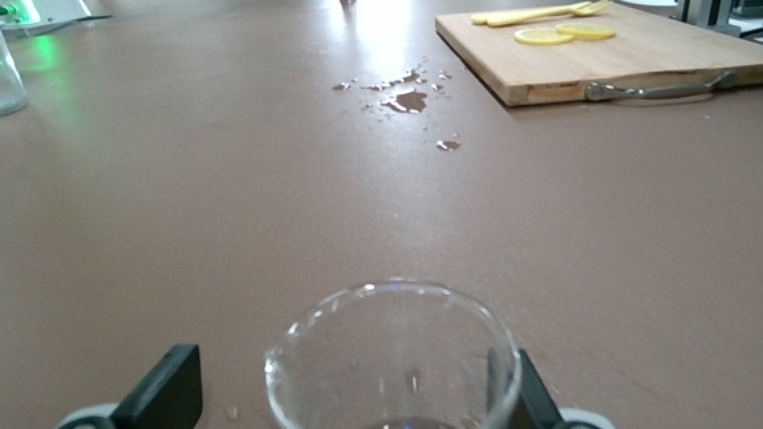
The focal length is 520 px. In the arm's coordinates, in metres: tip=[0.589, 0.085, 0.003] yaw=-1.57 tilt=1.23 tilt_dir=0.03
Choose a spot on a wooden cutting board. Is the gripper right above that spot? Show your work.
Wooden cutting board: pixel (654, 49)
Spot straight below the gripper: (357, 375)
Gap right in the picture ≈ 0.250 m
Gap up in the picture ≈ 0.325 m
Picture right, in the arm's axes = (cos(yaw), sin(yaw)) = (cos(-1.57), sin(-1.57)) = (0.001, -1.000)
Picture up, in the arm's axes = (-sin(yaw), cos(yaw)) = (1.000, 0.001)
Move = gap right * picture right + gap up * picture up = 0.250 * (0.001, -1.000) + 0.325 * (1.000, 0.001) = (0.325, -0.250) m
Target = tip + move = (0.589, 0.085) + (0.325, -0.250) = (0.914, -0.165) m
Length of the move = sqrt(0.325^2 + (-0.250)^2) = 0.410 m
Lined up (within 0.02 m)? 0.410 >= 0.02, so no
